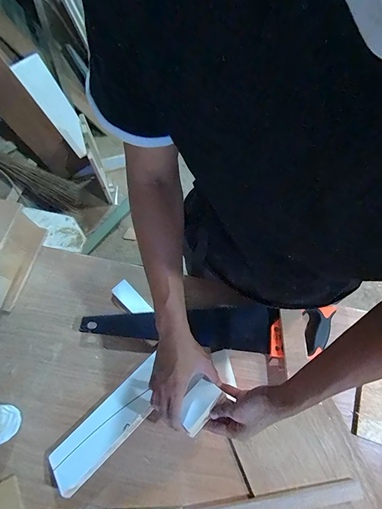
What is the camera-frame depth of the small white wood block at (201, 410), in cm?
50.0
